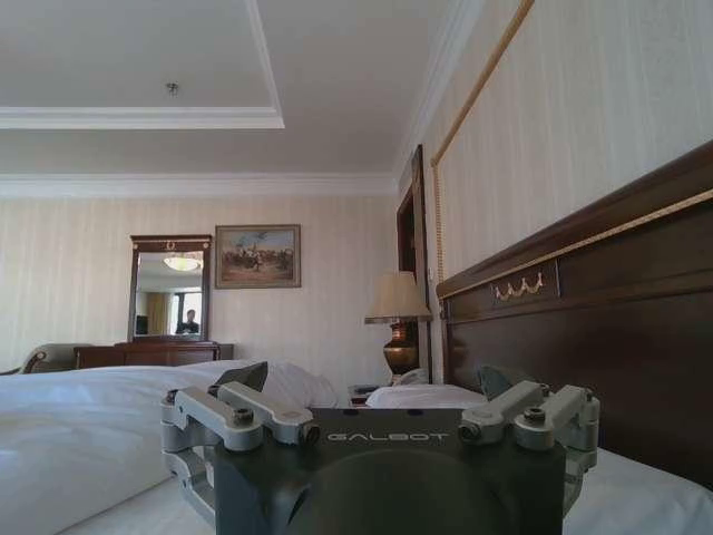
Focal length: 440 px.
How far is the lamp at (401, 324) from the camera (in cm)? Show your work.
True size ≈ 53.9 cm
Opposite edges: (380, 279), (417, 358)
Size in the image = √((417 - 380)² + (358 - 279)²) = 87 px
Depth = focal length · true size / size in the image = 440 · 53.9 / 87 = 272.6 cm
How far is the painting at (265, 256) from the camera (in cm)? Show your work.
True size ≈ 75.6 cm
Opposite edges: (217, 256), (299, 256)
Size in the image = 299 - 217 = 82 px
Depth = focal length · true size / size in the image = 440 · 75.6 / 82 = 405.7 cm
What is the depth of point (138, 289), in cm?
395.5
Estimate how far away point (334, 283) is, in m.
4.08
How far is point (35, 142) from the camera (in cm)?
338.6
